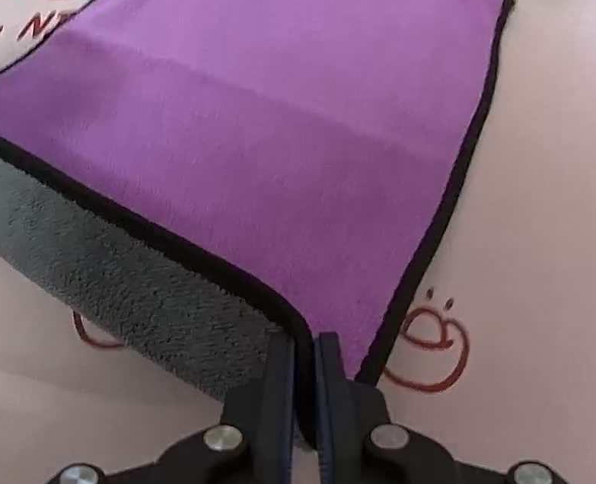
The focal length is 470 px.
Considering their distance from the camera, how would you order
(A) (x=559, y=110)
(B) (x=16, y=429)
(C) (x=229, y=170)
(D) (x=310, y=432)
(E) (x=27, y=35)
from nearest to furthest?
(D) (x=310, y=432) < (B) (x=16, y=429) < (C) (x=229, y=170) < (A) (x=559, y=110) < (E) (x=27, y=35)

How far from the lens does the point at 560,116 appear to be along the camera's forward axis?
0.251m

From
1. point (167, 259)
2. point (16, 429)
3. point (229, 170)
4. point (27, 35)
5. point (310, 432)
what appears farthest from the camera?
point (27, 35)

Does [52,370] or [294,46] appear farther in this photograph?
[294,46]

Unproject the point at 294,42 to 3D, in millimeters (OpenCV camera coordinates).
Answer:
(-2, -121, 265)

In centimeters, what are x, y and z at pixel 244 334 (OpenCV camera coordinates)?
(-1.5, 2.7, 13.2)

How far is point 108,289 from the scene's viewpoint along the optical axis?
5.58 inches

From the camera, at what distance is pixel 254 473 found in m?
0.072

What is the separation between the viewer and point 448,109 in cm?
24.3

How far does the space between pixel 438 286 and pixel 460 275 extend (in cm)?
1.2

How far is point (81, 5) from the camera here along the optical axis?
0.981ft

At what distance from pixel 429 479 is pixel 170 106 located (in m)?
0.227

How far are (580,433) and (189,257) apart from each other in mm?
180

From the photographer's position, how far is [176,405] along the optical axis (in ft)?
0.572

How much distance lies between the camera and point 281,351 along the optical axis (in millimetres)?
117

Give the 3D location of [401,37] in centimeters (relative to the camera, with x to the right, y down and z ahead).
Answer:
(6.6, -12.9, 27.0)

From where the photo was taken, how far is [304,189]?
217mm

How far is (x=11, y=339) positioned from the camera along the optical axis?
18.3cm

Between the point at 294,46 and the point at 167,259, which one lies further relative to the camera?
the point at 294,46

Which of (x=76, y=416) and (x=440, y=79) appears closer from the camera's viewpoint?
(x=76, y=416)

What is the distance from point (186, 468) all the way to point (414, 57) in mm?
260

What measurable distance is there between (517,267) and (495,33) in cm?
17.2

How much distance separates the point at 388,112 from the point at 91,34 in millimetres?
205
